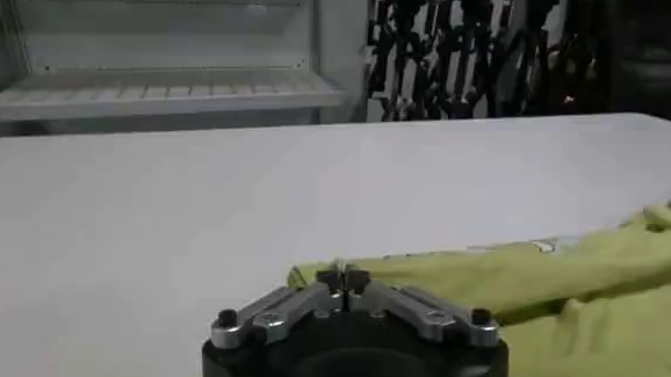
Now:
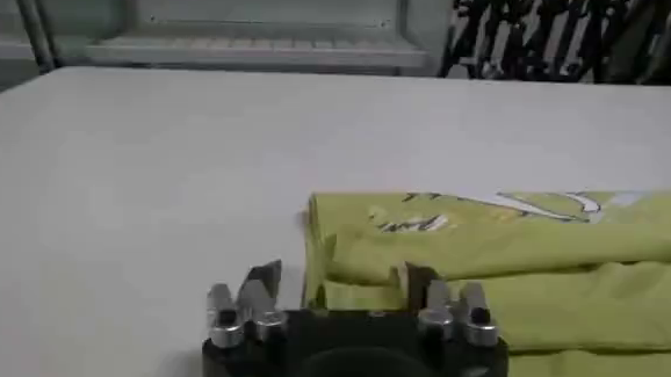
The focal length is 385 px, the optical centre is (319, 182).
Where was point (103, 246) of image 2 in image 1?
out of view
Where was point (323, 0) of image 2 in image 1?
[236, 43]
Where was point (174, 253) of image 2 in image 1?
out of view
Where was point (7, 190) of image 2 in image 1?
out of view
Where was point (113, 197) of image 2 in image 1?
[45, 322]
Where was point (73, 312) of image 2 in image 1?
out of view
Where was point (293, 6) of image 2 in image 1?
[205, 50]
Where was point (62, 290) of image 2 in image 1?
out of view
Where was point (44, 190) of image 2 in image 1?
out of view
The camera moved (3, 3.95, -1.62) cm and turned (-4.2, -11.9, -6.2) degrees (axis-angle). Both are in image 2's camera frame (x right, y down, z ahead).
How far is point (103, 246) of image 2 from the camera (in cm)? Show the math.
Same point in image 1: out of view, so can't triangulate
Depth ≈ 23.6 cm
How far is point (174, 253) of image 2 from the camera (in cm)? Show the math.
Same point in image 1: out of view, so can't triangulate
Depth ≈ 23.4 cm
